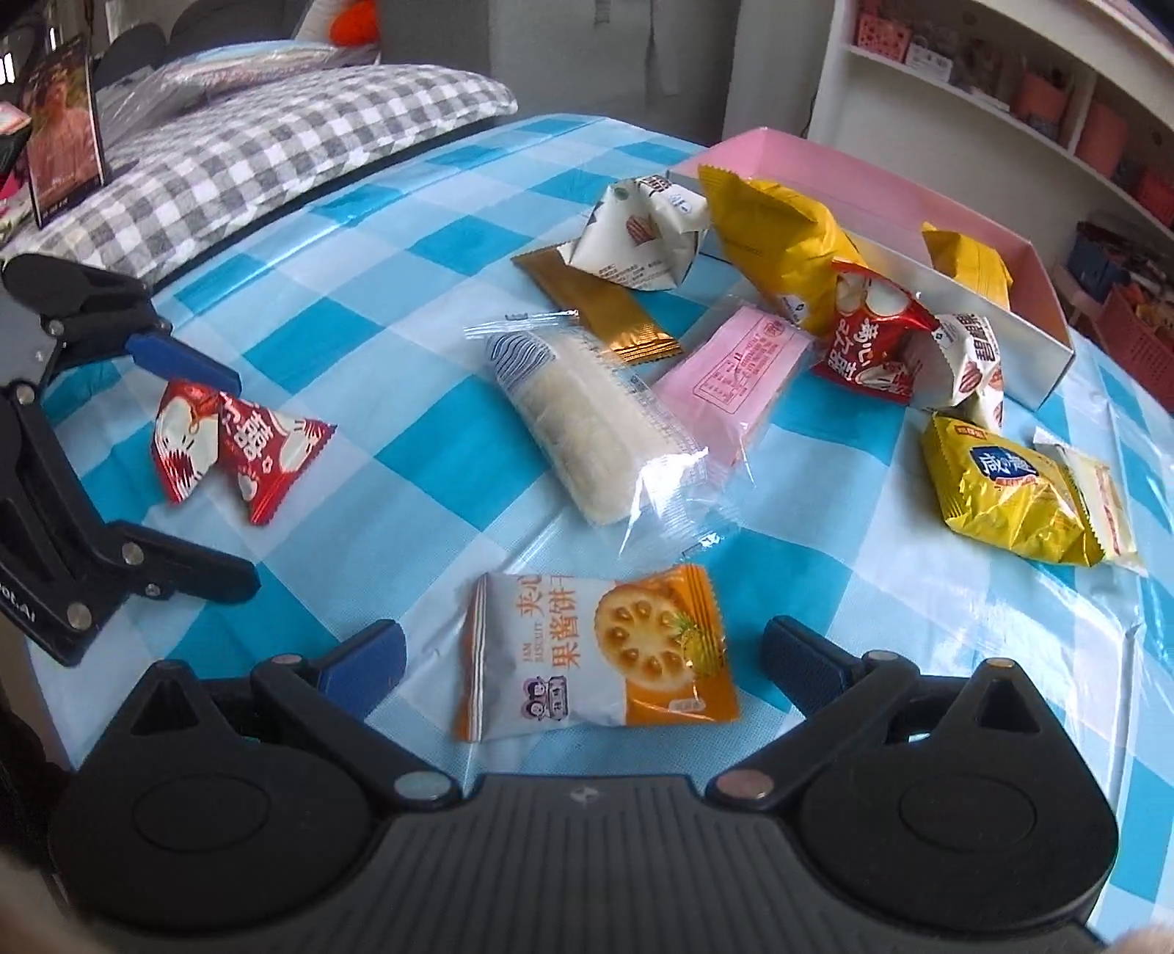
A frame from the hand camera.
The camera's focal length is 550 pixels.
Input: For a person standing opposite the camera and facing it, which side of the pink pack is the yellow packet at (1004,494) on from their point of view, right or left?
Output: Left
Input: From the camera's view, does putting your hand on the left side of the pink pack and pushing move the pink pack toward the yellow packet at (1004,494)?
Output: Yes
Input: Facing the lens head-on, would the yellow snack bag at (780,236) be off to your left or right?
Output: Left
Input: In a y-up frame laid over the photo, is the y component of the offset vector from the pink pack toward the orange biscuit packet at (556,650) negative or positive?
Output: Negative
